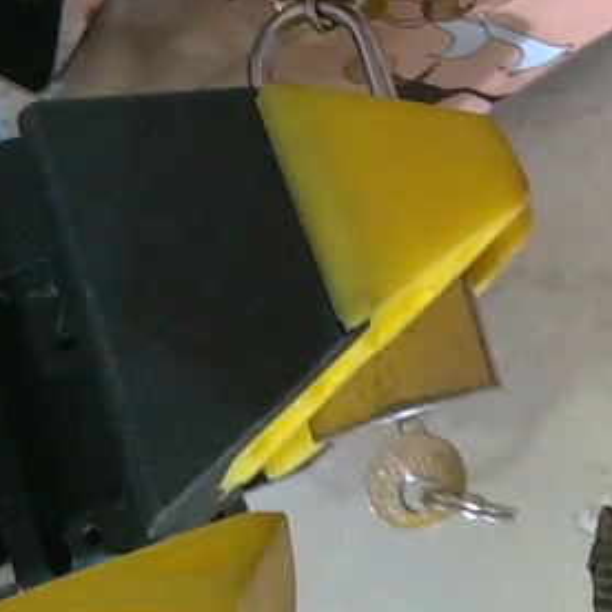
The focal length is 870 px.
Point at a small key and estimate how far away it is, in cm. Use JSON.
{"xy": [413, 482], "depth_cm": 13.0}
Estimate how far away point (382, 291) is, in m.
0.109
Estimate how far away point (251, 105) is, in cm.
11.4
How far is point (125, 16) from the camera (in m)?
0.161
